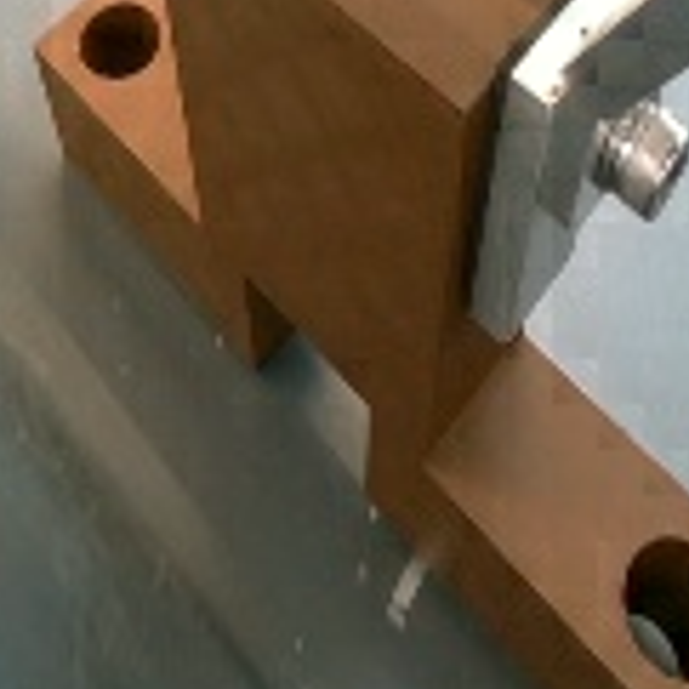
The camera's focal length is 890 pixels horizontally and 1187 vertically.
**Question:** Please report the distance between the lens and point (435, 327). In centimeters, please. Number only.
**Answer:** 13.6

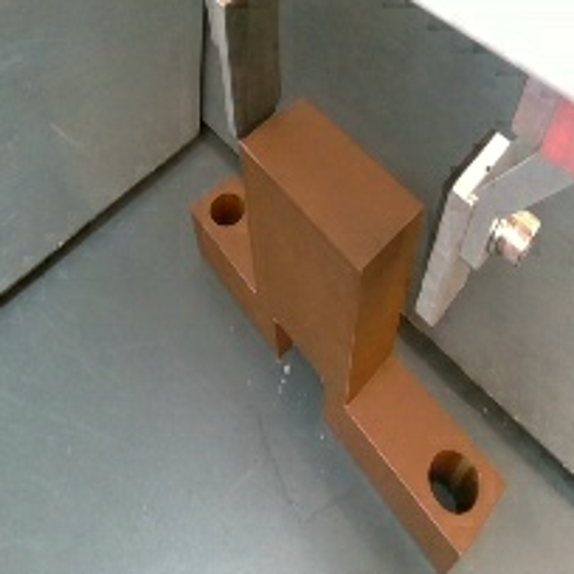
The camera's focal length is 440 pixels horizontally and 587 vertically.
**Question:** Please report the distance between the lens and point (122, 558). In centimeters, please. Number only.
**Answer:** 19.3

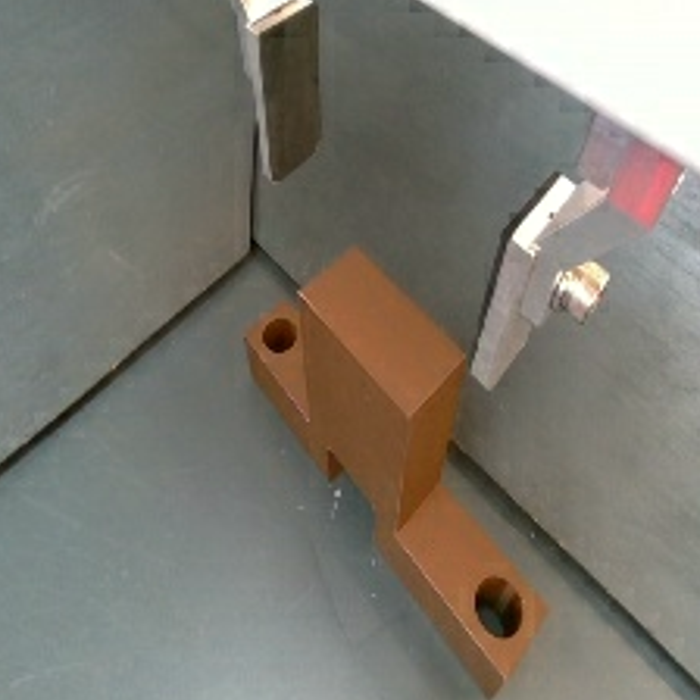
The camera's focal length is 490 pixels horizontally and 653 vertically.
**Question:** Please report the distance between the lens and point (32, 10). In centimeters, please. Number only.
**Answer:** 26.6

